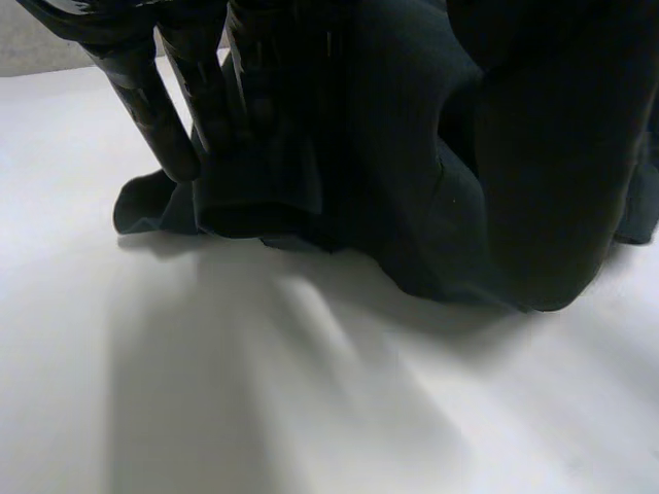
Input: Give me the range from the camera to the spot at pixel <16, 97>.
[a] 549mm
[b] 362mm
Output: [a] 549mm
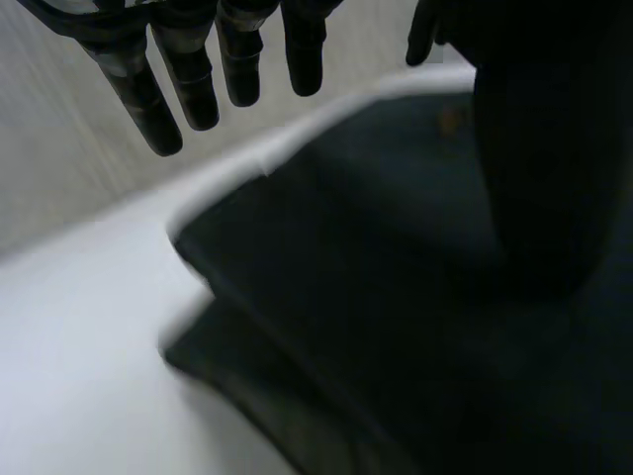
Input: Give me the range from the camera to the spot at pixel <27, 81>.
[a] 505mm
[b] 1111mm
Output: [a] 505mm
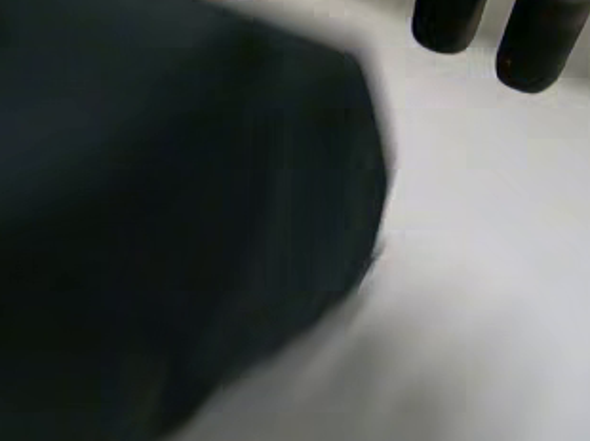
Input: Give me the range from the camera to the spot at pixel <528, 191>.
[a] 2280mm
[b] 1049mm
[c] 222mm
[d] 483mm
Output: [d] 483mm
